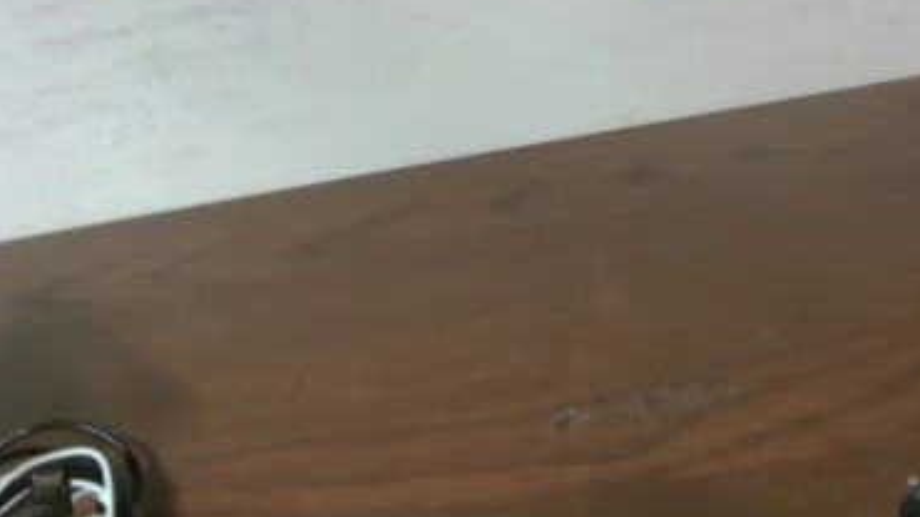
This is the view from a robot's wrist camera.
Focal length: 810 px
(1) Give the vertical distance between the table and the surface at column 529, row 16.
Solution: Around 3.7 inches
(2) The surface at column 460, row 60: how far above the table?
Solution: Around 2.8 inches
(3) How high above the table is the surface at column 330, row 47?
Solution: Around 3.9 inches
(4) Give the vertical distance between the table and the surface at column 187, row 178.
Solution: Around 0.9 inches
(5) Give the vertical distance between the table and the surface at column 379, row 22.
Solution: Around 4.3 inches
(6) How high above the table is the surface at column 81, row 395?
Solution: Around 0.0 inches
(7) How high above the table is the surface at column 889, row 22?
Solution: Around 1.7 inches
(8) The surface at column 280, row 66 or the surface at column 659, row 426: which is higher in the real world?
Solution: The surface at column 280, row 66
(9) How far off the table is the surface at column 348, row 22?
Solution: Around 4.4 inches
